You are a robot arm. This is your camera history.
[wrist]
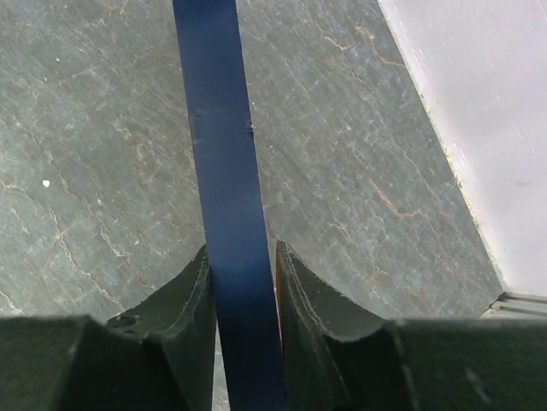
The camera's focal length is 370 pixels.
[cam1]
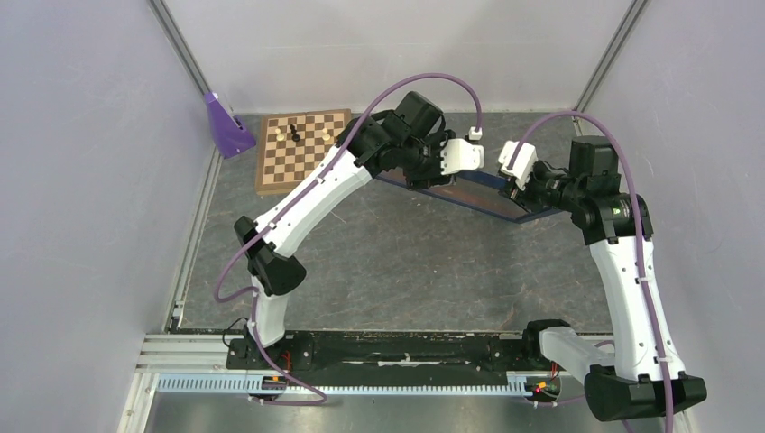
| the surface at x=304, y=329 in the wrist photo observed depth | 7.3 centimeters |
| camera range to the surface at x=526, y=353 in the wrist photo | 3.3 centimeters |
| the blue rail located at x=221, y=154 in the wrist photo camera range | 11.4 centimeters |
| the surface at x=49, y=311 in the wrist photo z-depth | 35.9 centimeters |
